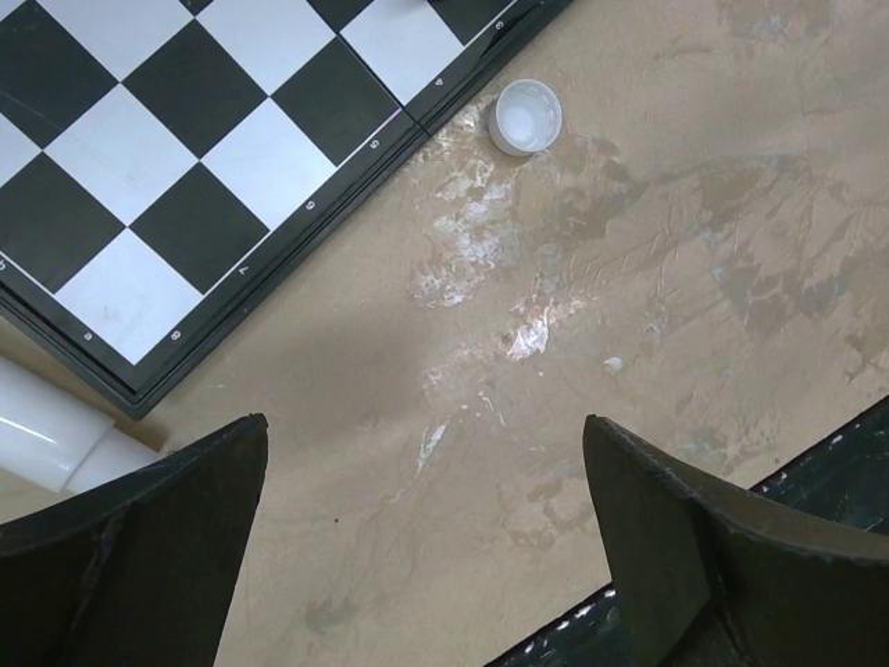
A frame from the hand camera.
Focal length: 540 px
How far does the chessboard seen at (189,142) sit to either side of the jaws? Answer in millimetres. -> 88 mm to the left
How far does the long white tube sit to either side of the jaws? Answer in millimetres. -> 130 mm to the left
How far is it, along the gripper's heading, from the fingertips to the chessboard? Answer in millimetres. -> 105 mm
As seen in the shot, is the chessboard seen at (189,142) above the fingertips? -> yes
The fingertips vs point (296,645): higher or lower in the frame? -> higher
